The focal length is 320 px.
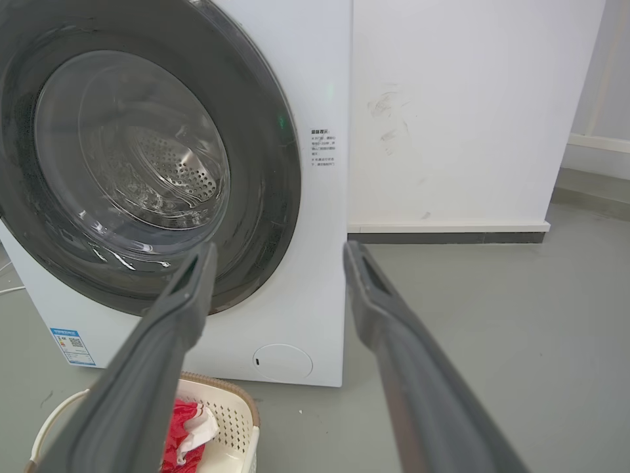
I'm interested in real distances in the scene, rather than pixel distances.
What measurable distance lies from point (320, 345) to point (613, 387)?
58.3cm

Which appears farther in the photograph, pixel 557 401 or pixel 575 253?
pixel 575 253

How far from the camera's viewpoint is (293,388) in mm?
678

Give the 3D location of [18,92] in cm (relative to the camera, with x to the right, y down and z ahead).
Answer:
(-39.2, -19.3, 37.5)

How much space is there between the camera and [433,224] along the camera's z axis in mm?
1122

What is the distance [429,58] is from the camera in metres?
0.889

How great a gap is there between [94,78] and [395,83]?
0.757 metres

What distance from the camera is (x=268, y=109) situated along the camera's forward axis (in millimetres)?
348

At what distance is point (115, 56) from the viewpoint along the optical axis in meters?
0.372

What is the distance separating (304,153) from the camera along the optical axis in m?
0.418

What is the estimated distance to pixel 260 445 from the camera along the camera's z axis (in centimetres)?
57.7

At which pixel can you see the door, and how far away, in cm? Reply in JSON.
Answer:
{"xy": [0, 132], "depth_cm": 39.5}

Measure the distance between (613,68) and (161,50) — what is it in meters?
1.621

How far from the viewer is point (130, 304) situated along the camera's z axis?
1.696 feet

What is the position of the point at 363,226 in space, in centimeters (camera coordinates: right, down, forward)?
(15.9, -3.2, 113.2)

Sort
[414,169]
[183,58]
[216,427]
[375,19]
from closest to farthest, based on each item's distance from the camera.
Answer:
[183,58] < [216,427] < [375,19] < [414,169]

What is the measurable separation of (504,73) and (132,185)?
95.3 cm

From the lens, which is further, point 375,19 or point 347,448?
point 375,19
